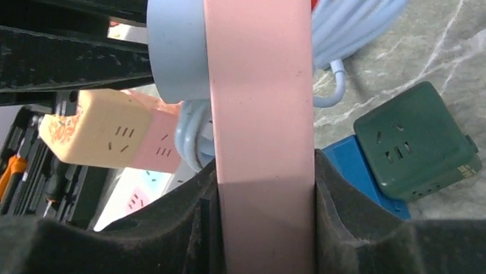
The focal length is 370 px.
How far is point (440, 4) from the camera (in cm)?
29.4
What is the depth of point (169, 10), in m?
0.098
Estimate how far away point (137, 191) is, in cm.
39.8
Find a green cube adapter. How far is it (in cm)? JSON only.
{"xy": [419, 151], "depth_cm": 21.8}
